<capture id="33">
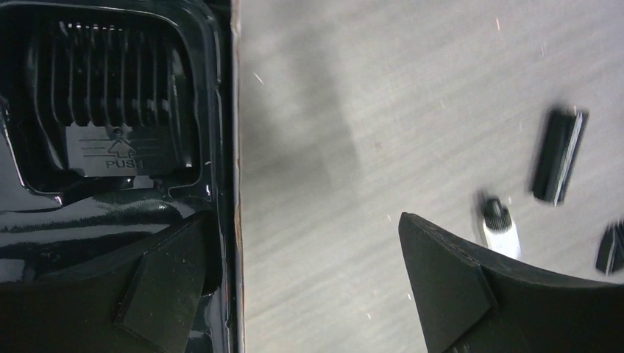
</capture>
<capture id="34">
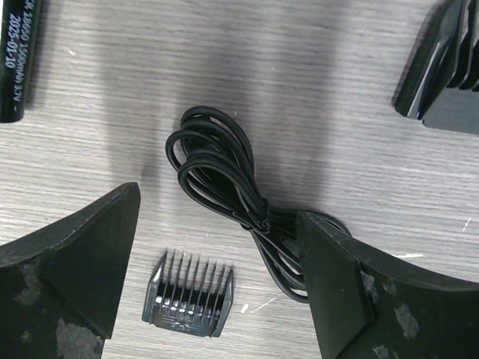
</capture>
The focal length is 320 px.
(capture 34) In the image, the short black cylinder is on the left.
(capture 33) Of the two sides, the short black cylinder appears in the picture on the right.
